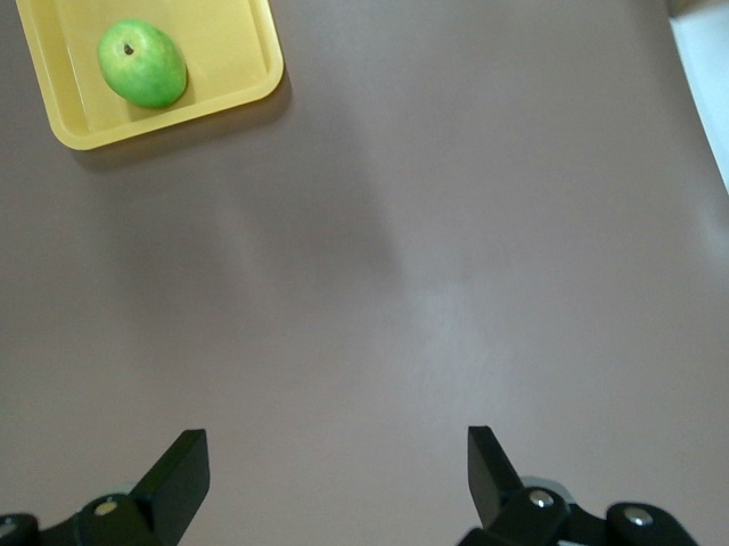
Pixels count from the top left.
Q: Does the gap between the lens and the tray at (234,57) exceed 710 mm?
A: no
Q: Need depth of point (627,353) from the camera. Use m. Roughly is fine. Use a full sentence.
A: The distance from the camera to point (627,353) is 0.47 m.
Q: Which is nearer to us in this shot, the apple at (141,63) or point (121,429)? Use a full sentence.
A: Depth-wise, of the apple at (141,63) and point (121,429), the nearer is the apple at (141,63).
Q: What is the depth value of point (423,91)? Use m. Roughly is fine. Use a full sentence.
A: In this image, the depth of point (423,91) is roughly 0.48 m.
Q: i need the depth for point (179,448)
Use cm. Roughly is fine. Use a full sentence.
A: Point (179,448) has a depth from the camera of 13 cm.
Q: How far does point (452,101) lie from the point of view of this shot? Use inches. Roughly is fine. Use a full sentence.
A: The camera is separated from point (452,101) by 19 in.
